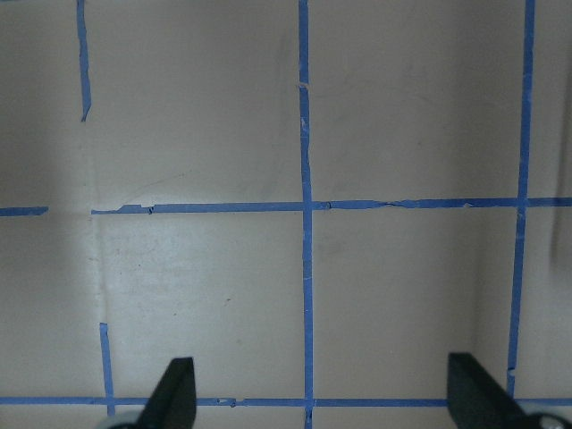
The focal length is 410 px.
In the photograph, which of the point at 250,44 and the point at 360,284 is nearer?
the point at 250,44

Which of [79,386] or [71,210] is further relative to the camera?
[79,386]

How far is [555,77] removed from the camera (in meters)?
0.43

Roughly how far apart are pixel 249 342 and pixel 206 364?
2.38 inches

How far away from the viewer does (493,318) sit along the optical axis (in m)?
0.47

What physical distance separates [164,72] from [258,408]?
0.41 meters

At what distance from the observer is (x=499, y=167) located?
44.9 cm

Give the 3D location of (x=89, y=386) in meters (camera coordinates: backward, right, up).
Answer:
(-0.506, -0.248, -0.215)

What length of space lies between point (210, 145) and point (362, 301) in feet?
0.81

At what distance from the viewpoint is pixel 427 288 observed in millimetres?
471

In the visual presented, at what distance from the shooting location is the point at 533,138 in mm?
443

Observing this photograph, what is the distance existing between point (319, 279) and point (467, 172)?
7.95 inches

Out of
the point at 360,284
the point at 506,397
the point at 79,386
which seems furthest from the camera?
the point at 79,386

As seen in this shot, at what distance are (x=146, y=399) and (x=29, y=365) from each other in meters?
0.15

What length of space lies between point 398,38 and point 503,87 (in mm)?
123

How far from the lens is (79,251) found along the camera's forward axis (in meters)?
0.48

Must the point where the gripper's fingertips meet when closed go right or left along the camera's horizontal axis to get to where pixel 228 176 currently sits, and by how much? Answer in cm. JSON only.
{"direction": "left", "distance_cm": 8.1}

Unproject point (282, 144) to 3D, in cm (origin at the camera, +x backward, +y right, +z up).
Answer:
(-45.6, -0.9, 7.4)

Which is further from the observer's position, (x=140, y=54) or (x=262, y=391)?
(x=262, y=391)

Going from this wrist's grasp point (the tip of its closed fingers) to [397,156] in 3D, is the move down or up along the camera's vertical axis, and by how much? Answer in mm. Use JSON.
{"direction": "up", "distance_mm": 120}

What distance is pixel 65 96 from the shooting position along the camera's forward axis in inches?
18.02

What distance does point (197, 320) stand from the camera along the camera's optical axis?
1.603 ft

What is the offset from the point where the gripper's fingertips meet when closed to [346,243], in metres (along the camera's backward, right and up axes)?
(-0.308, 0.051, 0.024)

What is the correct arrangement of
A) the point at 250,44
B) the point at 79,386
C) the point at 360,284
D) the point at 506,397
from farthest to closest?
the point at 79,386
the point at 360,284
the point at 250,44
the point at 506,397

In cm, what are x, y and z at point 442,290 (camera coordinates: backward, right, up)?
(-47.1, 17.3, -9.0)

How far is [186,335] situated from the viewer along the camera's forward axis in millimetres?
492

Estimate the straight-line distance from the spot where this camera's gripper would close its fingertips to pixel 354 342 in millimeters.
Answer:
343
